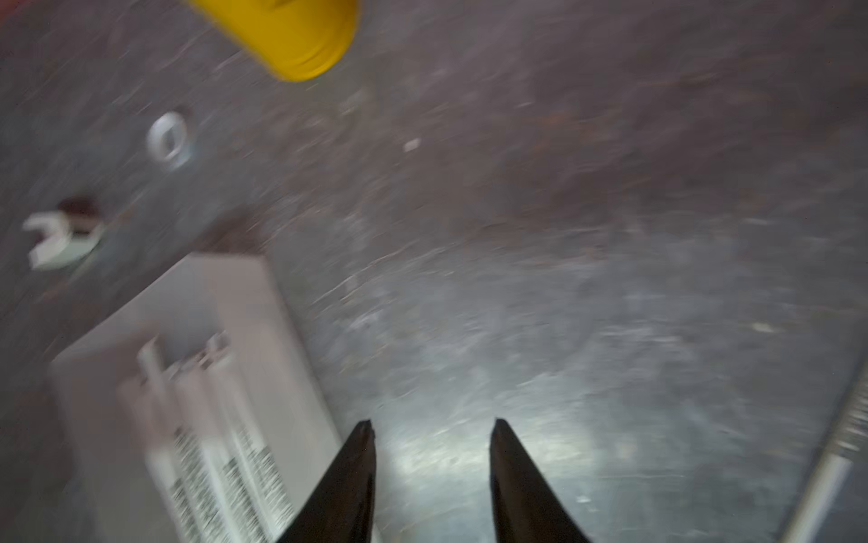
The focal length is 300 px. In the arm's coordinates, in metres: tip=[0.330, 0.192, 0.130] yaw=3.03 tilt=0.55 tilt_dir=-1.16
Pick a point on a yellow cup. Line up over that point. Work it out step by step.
Yellow cup: at (291, 41)
Where the gripper would land: (482, 348)
Gap right in the image ≈ -0.132 m
Gap up in the image ≈ 0.202 m
Image right, in the arm's axes = (cos(yaw), sin(yaw)) = (cos(3.03), sin(3.03)) = (-0.994, 0.111)
Image up, in the arm's axes = (-sin(yaw), cos(yaw)) = (-0.111, -0.994)
Move = gap right * image right + gap up * image up = -0.132 * (-0.994, 0.111) + 0.202 * (-0.111, -0.994) = (0.109, -0.215) m
Goal = tip + move = (0.330, 0.192) + (0.109, -0.215) = (0.439, -0.023) m
Length of the move = sqrt(0.109^2 + (-0.215)^2) = 0.241 m
Already lined up (within 0.02 m)? 0.241 >= 0.02, so no
